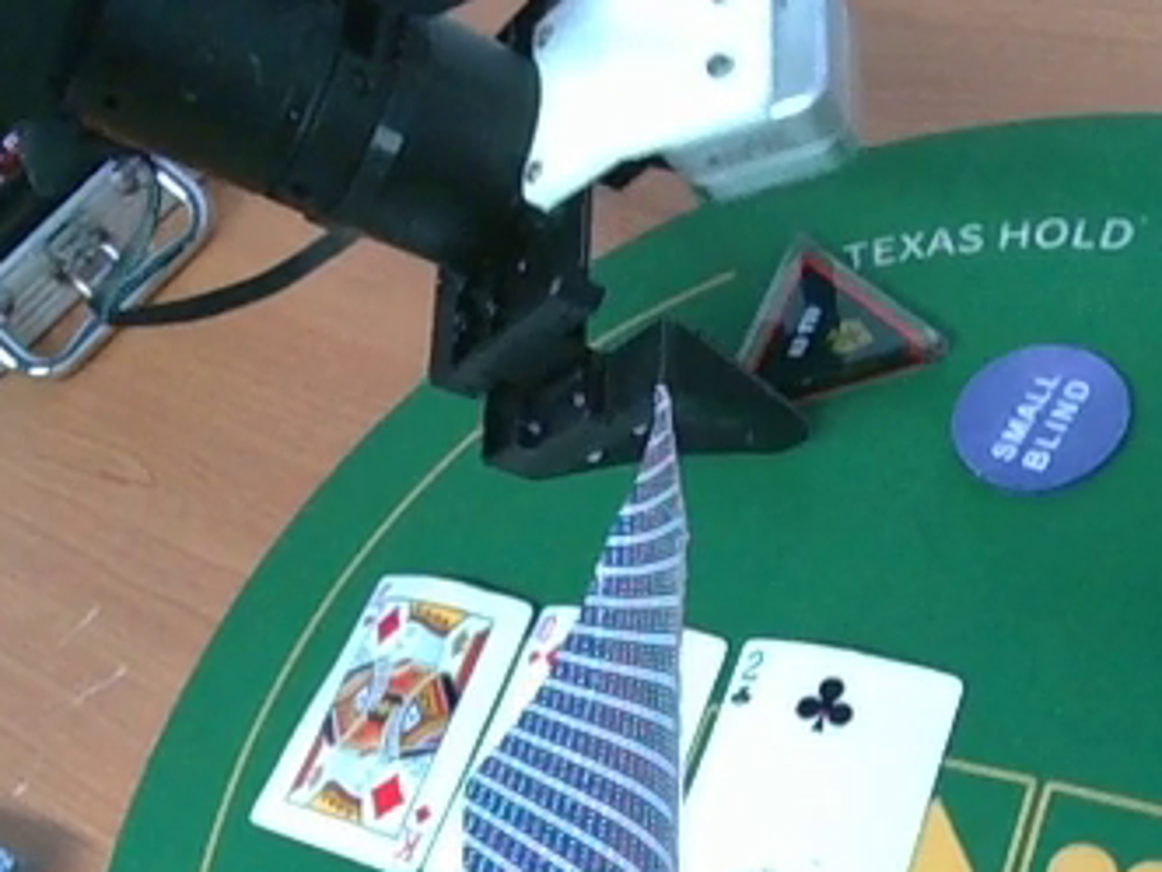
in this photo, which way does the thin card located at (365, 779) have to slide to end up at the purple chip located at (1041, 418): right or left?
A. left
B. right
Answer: B. right
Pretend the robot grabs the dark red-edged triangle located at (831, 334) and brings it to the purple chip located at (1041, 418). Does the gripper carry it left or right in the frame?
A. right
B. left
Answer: A. right
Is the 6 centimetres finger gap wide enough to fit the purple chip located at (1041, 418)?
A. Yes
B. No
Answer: A. Yes
